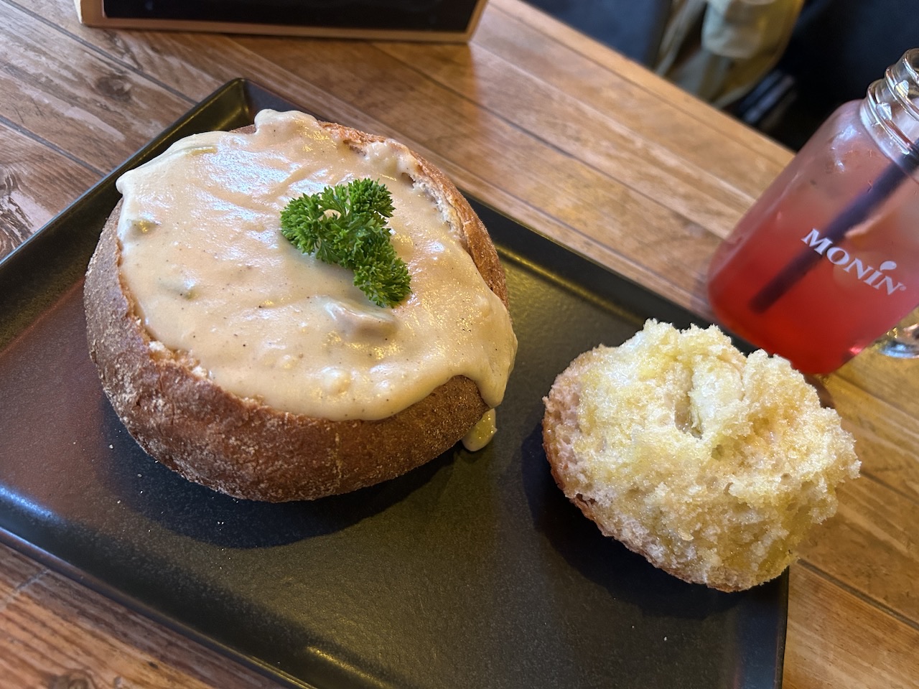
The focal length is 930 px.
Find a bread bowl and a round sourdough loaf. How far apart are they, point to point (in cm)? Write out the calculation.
Bread bowl: at (253, 390), depth ≈ 30.5 cm
Round sourdough loaf: at (253, 425), depth ≈ 30.7 cm
Offset across the image ≈ 1.2 cm
Depth offset = 30.7 − 30.5 = 0.2 cm
Distance = √(offset across the image² + depth offset²) = √(1.2² + 0.2²) = 1.2 cm
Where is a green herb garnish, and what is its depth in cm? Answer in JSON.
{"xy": [351, 236], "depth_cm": 31.7}
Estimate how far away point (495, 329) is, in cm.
34.6
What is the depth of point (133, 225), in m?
0.321
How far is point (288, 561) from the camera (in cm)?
34.0
